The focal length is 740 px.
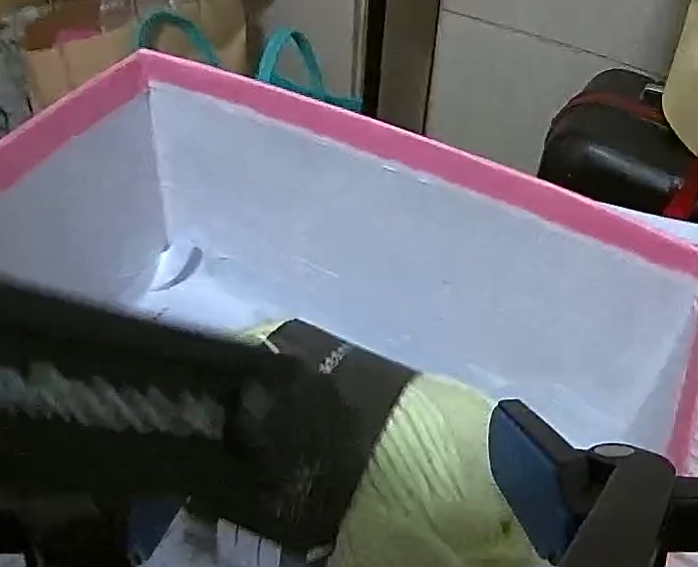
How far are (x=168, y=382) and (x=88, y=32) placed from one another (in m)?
1.03

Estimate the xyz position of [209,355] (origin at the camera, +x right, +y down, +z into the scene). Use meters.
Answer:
(-0.014, 0.007, 0.074)

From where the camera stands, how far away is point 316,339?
0.21 metres

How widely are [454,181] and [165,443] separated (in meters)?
0.16

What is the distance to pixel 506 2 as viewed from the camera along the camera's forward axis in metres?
0.83

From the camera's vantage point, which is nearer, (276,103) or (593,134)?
(276,103)

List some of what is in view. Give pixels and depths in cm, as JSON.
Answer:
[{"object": "pink box", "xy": [452, 172], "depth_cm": 21.7}, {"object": "yarn ball", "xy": [434, 507], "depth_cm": 17.7}]

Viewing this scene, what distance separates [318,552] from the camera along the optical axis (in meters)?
0.18

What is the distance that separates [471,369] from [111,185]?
5.74 inches

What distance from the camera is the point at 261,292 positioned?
0.989 ft

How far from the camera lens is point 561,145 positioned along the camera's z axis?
706mm

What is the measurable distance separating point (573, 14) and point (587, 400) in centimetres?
68.4

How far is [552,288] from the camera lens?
0.22m

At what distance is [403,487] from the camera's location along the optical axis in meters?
0.18

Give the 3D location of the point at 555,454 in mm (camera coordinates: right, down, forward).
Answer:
(32, 26, 110)

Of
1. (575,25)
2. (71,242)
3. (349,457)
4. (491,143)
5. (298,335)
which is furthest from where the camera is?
(491,143)

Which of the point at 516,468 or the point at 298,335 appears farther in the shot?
the point at 298,335

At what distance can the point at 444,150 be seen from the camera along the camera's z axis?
8.41 inches
